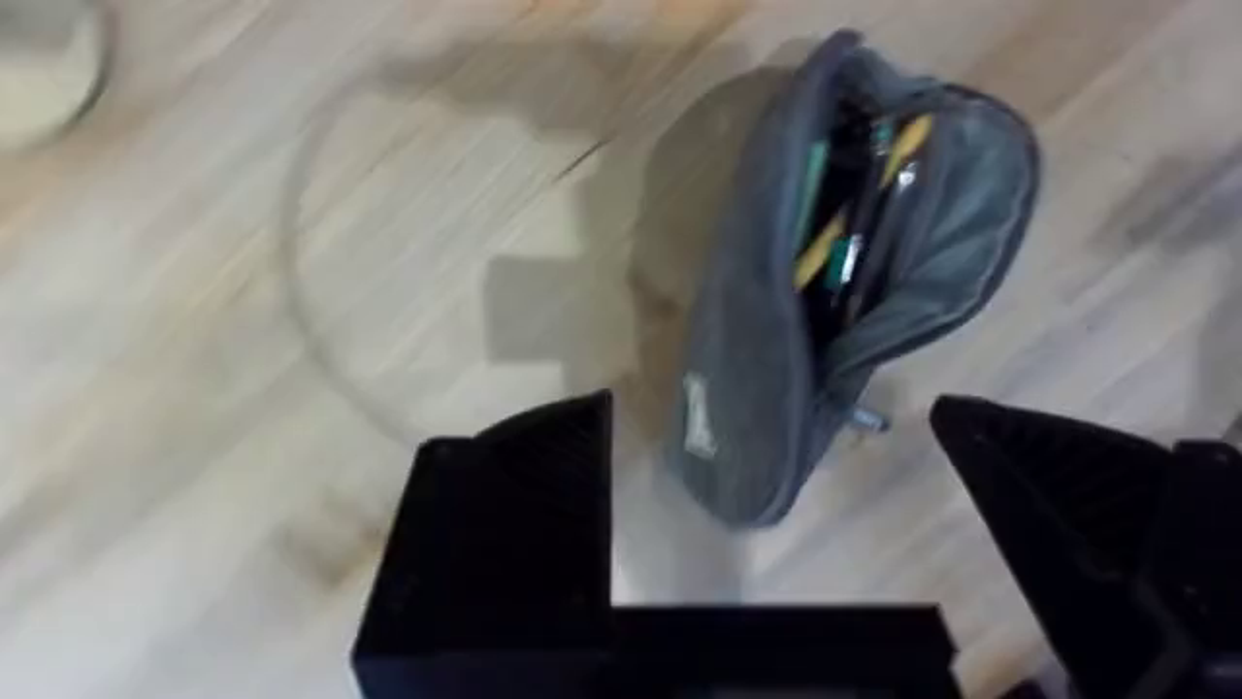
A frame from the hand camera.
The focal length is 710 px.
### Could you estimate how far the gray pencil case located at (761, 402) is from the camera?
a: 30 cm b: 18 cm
a: 30 cm

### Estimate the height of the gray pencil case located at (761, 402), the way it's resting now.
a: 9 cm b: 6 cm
a: 9 cm

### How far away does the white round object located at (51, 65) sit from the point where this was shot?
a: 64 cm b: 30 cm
b: 30 cm

